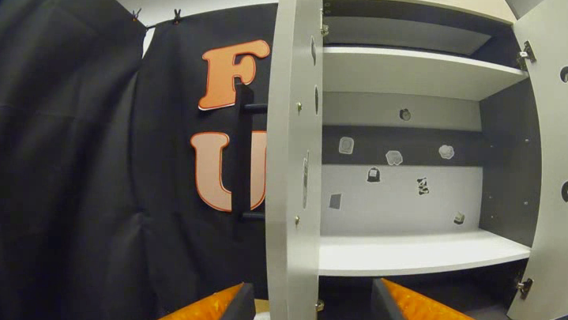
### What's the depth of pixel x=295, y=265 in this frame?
19.5 cm

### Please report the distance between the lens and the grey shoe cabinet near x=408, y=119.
71.4 cm

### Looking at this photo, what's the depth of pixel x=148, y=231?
90.4 cm

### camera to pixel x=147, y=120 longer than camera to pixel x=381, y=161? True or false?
True

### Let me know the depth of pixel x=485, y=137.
62.4 cm

